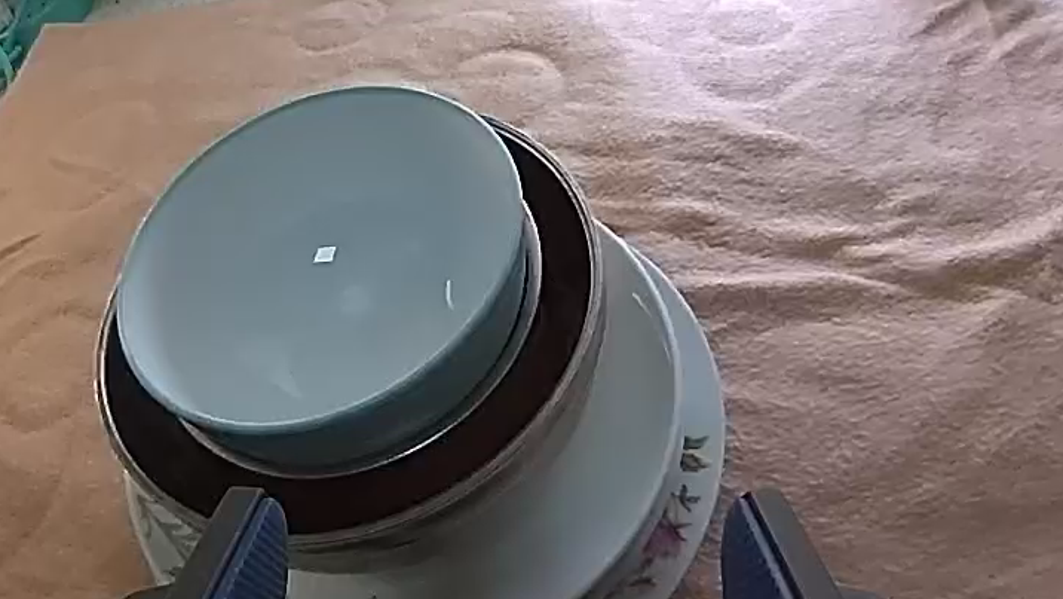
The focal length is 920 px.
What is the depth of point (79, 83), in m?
0.533
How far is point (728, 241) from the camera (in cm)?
35.6
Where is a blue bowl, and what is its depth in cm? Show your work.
Position in the image: (318, 292)
Edges: (187, 422), (486, 123)
Apparent size = √((486 - 187)² + (422 - 123)²) = 423 px
Physical size ≈ 10.7 cm
Depth = focal length × physical size / apparent size = 920 × 10.7 / 423 = 23.3 cm
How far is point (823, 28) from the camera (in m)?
0.428
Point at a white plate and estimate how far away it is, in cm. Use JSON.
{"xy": [492, 574], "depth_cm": 25.2}
